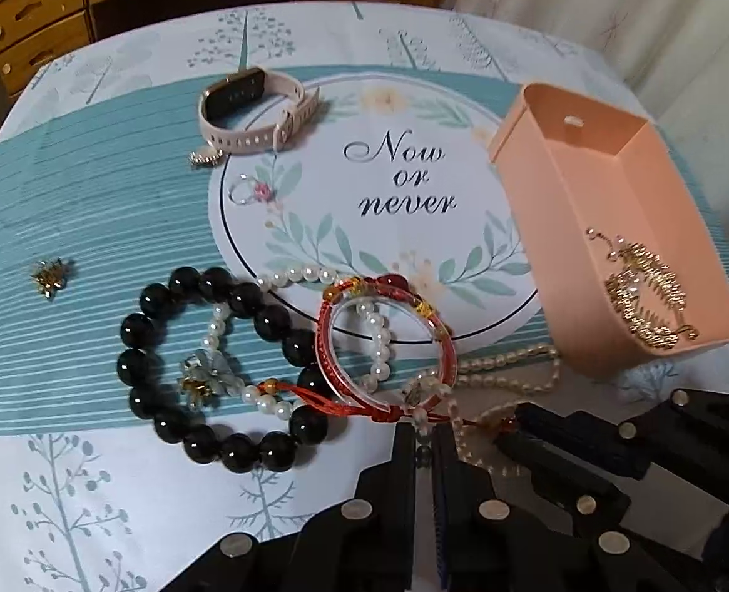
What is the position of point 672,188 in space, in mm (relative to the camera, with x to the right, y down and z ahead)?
(210, -84, 198)

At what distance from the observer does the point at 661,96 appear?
0.327 metres

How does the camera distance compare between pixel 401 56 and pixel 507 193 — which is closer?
pixel 507 193

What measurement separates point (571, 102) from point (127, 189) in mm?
278

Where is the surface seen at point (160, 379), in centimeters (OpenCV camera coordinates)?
(-8.8, 3.3, 14.5)

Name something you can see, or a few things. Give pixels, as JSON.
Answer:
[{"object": "pearl strand", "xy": [505, 371]}, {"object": "knotted red cord bracelet", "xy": [383, 330]}, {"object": "black bead bracelet", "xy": [224, 365]}]

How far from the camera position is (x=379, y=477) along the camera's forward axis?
0.090 meters

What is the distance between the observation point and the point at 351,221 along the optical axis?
0.621 ft

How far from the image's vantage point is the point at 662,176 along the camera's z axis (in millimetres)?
206

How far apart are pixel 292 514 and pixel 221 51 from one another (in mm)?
315

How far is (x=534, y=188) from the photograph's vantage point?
0.183 metres

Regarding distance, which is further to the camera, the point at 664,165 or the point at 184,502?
the point at 664,165

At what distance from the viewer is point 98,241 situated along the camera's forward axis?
0.169m

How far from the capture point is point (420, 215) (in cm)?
19.6

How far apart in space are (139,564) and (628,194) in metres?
0.372

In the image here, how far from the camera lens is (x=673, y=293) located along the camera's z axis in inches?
7.71

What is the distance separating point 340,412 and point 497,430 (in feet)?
0.226

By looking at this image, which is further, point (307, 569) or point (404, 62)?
point (404, 62)
